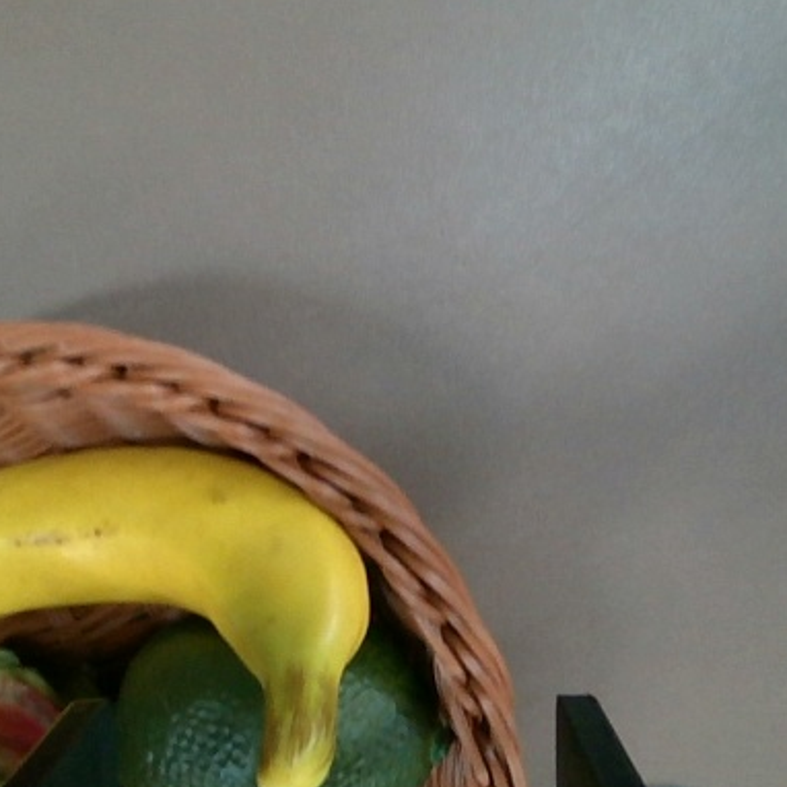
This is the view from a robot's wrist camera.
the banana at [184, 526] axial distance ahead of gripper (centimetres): 2.0
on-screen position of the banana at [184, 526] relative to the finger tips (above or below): above
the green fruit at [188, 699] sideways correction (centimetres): 3.6 to the left
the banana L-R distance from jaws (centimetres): 3.5 to the left
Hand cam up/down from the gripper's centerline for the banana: up
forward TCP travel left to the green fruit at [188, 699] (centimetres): 2.4
